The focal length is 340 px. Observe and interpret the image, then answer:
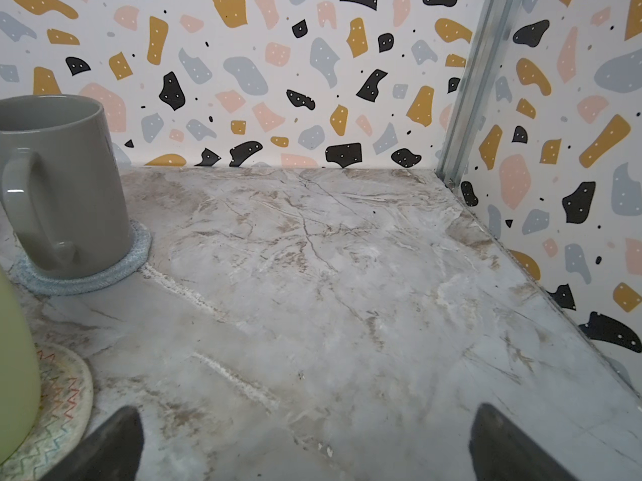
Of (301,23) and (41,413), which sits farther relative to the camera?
(301,23)

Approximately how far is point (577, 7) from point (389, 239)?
28.7 centimetres

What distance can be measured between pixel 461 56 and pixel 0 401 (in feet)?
1.817

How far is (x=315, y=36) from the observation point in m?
0.425

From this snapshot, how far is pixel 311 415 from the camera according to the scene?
0.681ft

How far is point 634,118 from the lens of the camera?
30.2 centimetres

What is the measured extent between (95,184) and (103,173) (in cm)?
1.0

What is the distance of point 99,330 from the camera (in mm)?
236

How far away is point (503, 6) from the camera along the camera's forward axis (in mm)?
419

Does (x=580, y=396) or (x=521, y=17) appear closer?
(x=580, y=396)

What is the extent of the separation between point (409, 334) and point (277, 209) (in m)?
0.195

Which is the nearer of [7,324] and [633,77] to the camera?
[7,324]

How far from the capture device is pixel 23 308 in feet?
0.798

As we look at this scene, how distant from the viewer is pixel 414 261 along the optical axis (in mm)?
333

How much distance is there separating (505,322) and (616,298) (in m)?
0.124

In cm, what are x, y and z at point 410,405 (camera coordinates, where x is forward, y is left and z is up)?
(22.0, -5.6, -9.7)

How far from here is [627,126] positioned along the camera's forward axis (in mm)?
308

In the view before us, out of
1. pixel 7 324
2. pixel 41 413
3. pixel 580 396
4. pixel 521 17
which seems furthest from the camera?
pixel 521 17

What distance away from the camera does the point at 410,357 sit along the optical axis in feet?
0.813

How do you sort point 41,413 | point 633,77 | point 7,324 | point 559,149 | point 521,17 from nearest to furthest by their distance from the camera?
point 7,324, point 41,413, point 633,77, point 559,149, point 521,17

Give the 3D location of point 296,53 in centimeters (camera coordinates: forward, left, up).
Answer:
(43.1, 3.2, 22.7)

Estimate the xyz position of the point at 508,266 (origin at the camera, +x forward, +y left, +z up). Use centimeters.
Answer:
(34.2, -18.2, -2.4)

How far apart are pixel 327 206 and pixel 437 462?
26.1cm
